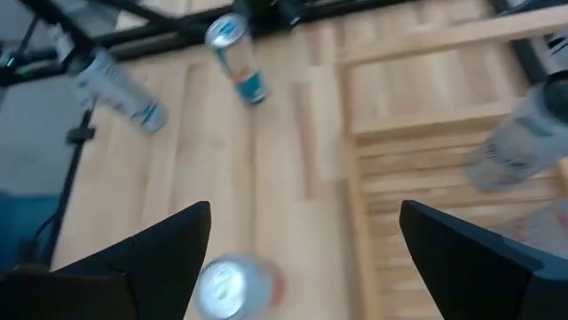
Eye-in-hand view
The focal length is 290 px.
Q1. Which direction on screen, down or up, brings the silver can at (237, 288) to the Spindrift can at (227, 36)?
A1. Up

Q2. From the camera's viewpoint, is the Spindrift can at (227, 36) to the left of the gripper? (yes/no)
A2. Yes

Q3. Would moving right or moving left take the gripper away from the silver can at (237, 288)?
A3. Right

